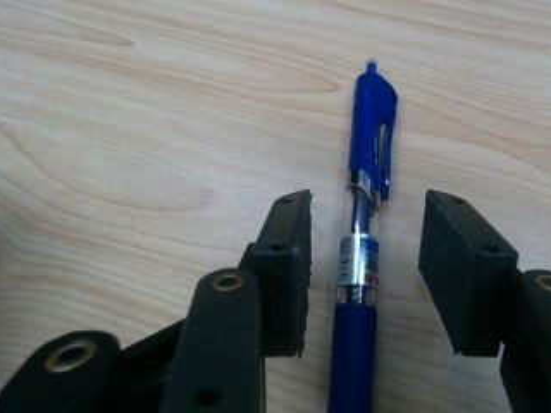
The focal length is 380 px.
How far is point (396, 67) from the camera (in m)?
0.154
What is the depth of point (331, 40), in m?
0.164
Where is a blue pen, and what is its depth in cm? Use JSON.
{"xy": [374, 97], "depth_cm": 13.5}
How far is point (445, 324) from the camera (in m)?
0.091
